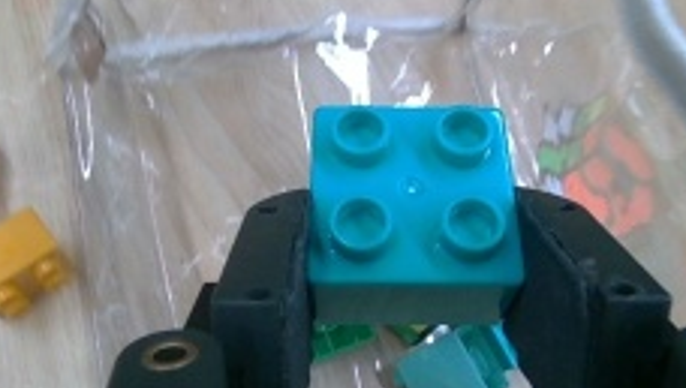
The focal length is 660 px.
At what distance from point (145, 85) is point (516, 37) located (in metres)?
0.195

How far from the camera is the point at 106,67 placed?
0.293 meters

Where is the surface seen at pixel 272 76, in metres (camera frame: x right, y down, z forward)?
(-0.033, -0.055, 0.310)

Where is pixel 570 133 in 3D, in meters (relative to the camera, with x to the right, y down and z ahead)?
(0.118, -0.031, 0.339)

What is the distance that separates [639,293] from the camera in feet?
0.219

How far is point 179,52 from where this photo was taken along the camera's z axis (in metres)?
0.302

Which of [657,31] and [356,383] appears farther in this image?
[356,383]

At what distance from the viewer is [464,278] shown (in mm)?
86

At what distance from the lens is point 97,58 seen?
0.251 metres

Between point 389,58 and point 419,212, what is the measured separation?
24.8cm

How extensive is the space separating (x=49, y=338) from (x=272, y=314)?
0.212 m

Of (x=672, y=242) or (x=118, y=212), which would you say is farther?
(x=672, y=242)

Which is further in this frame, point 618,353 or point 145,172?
point 145,172

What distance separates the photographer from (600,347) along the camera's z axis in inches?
2.66

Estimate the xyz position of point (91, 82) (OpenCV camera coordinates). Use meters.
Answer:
(-0.110, -0.049, 0.289)

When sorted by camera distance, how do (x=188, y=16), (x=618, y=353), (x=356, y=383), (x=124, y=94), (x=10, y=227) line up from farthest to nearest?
(x=188, y=16) > (x=124, y=94) > (x=356, y=383) > (x=10, y=227) > (x=618, y=353)

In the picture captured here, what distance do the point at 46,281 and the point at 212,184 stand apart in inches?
3.03

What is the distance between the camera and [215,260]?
0.893 feet

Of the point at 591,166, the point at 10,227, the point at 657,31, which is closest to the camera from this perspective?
the point at 657,31

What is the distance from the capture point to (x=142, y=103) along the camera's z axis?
29.1 cm

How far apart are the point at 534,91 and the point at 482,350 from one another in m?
0.150

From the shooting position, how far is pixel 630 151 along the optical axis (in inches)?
13.55

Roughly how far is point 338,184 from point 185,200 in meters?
0.195
